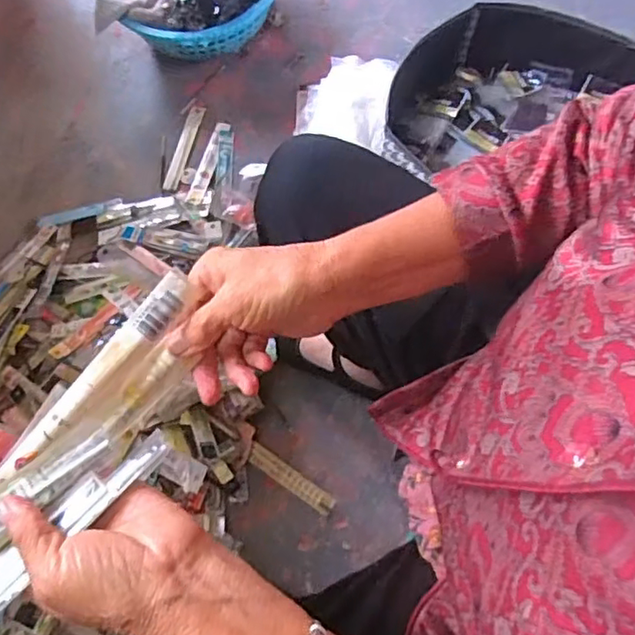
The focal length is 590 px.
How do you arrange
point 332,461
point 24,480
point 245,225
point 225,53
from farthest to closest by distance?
point 225,53 → point 245,225 → point 332,461 → point 24,480

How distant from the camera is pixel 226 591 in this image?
0.964ft

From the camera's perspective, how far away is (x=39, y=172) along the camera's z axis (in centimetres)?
100.1

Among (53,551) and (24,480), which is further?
(24,480)

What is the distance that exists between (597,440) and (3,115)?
1204 millimetres

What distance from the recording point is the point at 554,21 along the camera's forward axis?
34.92 inches

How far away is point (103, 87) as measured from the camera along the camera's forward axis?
1074 mm

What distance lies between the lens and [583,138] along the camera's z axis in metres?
0.351

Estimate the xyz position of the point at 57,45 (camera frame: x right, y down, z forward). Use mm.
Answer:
(-537, -563, 1139)

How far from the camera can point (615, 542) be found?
0.208 metres

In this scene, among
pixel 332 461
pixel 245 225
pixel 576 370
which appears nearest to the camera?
pixel 576 370

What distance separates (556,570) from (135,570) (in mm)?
184

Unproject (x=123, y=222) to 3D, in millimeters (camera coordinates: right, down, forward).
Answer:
(-327, -162, 956)

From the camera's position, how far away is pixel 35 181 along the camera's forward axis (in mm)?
994

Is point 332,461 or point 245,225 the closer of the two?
point 332,461

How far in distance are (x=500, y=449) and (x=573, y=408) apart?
0.045m

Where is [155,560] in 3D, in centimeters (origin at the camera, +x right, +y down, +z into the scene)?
(-8.0, 11.6, 29.1)

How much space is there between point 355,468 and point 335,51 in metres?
0.743

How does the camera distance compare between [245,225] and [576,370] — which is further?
[245,225]

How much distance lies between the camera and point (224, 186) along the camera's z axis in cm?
96.7

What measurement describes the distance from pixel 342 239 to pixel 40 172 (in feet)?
2.793

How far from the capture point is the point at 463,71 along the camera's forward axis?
37.84 inches

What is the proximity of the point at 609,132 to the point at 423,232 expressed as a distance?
0.374ft
